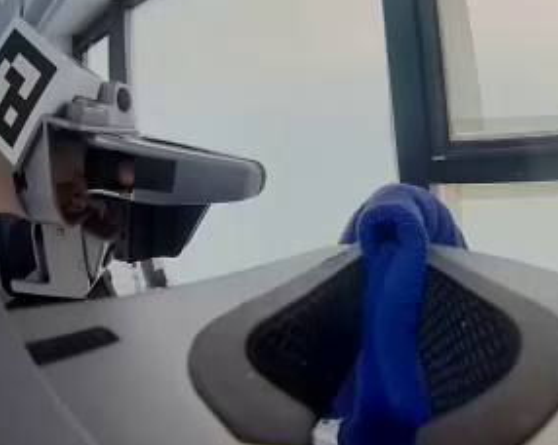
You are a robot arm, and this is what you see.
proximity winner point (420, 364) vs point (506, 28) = point (420, 364)
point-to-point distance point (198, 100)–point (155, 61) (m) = 0.43
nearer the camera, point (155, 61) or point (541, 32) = point (541, 32)
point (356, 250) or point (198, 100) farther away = point (198, 100)
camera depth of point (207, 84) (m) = 1.17
